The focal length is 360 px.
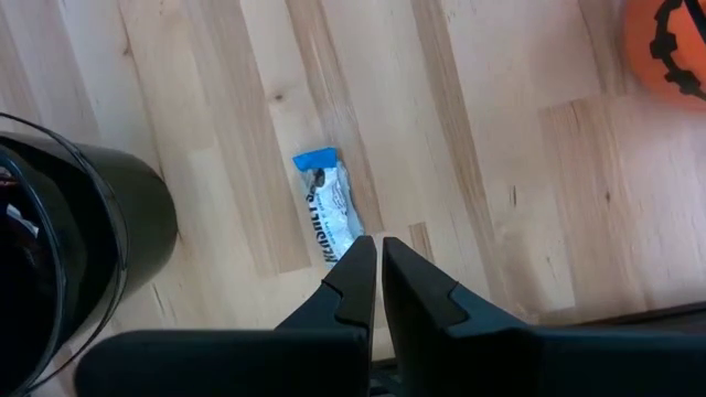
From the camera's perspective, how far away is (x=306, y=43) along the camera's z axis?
0.803 ft

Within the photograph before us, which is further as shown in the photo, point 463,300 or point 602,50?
point 602,50

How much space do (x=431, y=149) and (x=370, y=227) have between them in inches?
2.72

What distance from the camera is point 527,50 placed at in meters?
0.23

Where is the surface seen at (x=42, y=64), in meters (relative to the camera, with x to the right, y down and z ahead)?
(-0.233, -0.099, 0.268)

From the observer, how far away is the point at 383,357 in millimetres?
267

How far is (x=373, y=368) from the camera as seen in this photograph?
26.2 centimetres

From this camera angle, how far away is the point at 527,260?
0.808ft

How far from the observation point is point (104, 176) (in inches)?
7.93

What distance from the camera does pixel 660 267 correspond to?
237mm

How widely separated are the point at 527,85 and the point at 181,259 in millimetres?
277

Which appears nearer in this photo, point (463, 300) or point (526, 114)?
point (463, 300)

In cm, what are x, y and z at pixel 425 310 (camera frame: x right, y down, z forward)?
(1.4, 2.2, 6.8)

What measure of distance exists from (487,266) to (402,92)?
13.3 cm

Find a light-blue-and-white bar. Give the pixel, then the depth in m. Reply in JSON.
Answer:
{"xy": [330, 215], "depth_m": 0.240}

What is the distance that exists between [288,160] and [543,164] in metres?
0.17

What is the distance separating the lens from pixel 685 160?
0.23 meters
